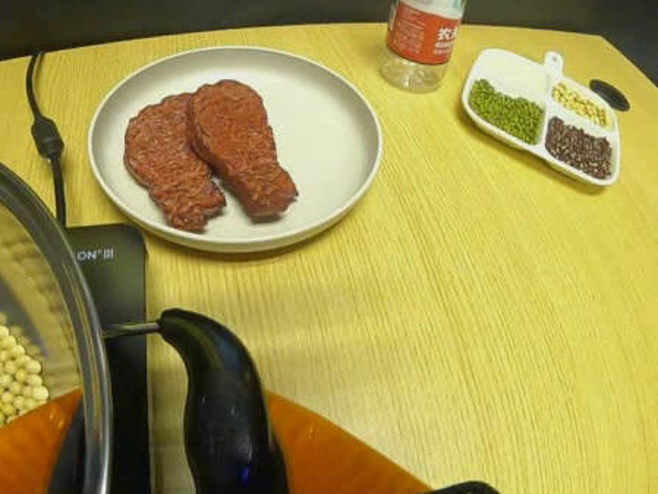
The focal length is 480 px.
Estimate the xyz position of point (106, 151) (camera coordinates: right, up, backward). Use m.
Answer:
(-0.152, 0.075, -0.292)

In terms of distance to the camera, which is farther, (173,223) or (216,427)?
(173,223)

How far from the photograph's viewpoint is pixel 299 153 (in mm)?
344

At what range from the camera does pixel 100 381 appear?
0.10 metres

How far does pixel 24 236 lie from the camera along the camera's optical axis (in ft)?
0.44

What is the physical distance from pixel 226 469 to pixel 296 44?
17.73 inches

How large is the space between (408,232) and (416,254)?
0.02 m

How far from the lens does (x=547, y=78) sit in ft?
1.42

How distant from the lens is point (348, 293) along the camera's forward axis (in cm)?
29.1

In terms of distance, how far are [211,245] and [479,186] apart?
214mm

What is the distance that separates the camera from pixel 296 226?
0.31 meters

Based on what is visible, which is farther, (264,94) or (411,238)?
(264,94)

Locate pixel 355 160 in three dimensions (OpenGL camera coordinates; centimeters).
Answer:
(2.1, 7.0, -34.0)

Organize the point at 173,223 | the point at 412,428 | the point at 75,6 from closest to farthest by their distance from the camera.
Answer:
1. the point at 412,428
2. the point at 173,223
3. the point at 75,6

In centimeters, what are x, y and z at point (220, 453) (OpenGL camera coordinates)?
(-2.1, -5.6, -10.0)

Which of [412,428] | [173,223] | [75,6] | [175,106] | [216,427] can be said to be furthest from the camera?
[75,6]

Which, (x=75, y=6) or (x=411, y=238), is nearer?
(x=411, y=238)

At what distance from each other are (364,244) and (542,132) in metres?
0.21

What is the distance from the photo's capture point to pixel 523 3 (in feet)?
1.68

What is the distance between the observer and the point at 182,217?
0.28 metres

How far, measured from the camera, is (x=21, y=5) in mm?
337

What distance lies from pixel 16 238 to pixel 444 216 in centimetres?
27.6

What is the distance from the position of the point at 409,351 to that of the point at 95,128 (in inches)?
10.47
